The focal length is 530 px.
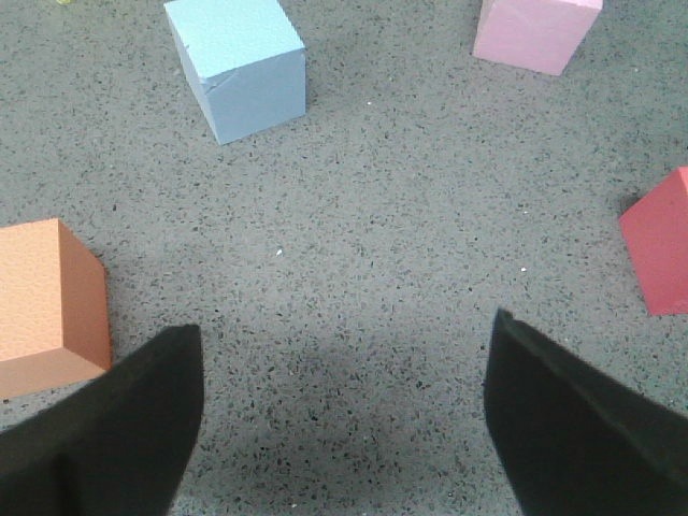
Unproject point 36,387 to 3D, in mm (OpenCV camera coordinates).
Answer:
(-147, 73, 253)

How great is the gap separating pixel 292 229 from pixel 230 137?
0.241ft

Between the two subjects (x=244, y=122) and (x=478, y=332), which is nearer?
(x=478, y=332)

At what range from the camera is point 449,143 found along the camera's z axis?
1.124 feet

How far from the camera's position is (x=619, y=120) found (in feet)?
1.177

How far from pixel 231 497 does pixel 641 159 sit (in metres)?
0.315

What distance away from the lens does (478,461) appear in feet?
0.857

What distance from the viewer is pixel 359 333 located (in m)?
0.285

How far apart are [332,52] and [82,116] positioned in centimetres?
16.9

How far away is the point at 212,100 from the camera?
0.293m

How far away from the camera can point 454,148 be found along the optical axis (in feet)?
1.118

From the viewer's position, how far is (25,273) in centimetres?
22.5

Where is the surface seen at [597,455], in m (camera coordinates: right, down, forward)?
(0.036, 0.032, 0.076)

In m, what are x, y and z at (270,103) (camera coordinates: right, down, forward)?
(-0.045, -0.079, 0.319)

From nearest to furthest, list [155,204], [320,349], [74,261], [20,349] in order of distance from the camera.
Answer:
[20,349] → [74,261] → [320,349] → [155,204]

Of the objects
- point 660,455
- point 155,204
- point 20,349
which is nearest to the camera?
point 660,455

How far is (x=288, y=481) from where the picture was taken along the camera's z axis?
0.252 meters

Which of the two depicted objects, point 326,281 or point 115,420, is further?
point 326,281

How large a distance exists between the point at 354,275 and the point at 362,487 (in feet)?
0.352

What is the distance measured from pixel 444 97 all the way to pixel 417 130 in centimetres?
3.5

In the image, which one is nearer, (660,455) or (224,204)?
(660,455)

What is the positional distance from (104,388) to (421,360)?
0.219 m

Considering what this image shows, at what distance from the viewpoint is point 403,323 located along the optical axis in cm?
28.9
